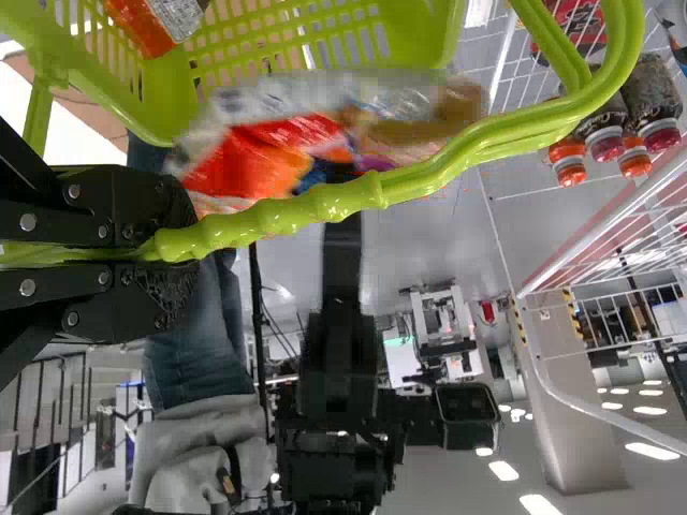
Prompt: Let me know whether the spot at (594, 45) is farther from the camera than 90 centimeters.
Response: No

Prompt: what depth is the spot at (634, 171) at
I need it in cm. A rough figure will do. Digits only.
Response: 60

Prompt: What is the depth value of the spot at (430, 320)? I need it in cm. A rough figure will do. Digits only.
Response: 441

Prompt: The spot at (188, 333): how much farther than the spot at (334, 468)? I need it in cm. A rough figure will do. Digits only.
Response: 80

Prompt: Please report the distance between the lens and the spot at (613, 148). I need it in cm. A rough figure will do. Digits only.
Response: 55

